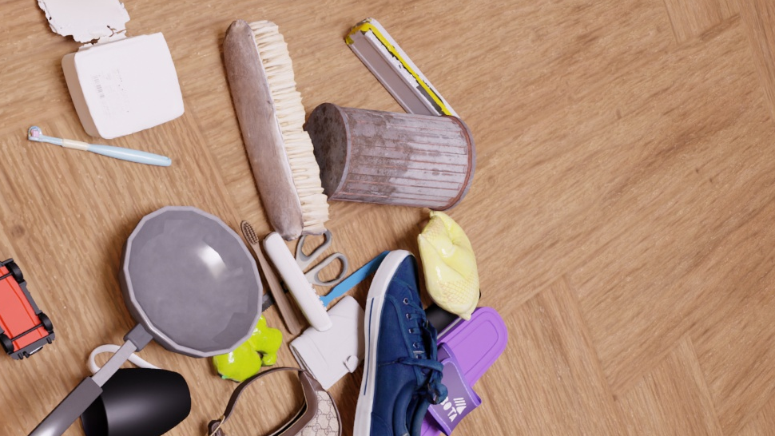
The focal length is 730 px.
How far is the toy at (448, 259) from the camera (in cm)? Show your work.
Edges: (439, 211), (458, 316)
Actual span parallel to the image plane ≈ 14.9 cm
Span in the image = √((458 − 439)² + (316 − 211)²) = 107 px
Depth = focal length × actual span ÷ span in the image = 730 × 14.9 ÷ 107 = 101.7 cm
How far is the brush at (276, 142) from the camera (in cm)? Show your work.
Edges: (241, 19), (297, 238)
Actual span parallel to the image plane ≈ 27.5 cm
Span in the image = √((297 − 241)² + (238 − 19)²) = 226 px
Depth = focal length × actual span ÷ span in the image = 730 × 27.5 ÷ 226 = 88.8 cm
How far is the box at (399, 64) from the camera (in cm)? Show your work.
Edges: (358, 22), (440, 115)
Actual span parallel to the image plane ≈ 17.3 cm
Span in the image = √((440 − 358)² + (115 − 22)²) = 124 px
Depth = focal length × actual span ÷ span in the image = 730 × 17.3 ÷ 124 = 101.8 cm
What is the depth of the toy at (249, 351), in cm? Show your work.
Edges: (222, 378), (279, 330)
Actual span parallel to the image plane ≈ 9.0 cm
Span in the image = √((279 − 222)² + (378 − 330)²) = 75 px
Depth = focal length × actual span ÷ span in the image = 730 × 9.0 ÷ 75 = 87.6 cm
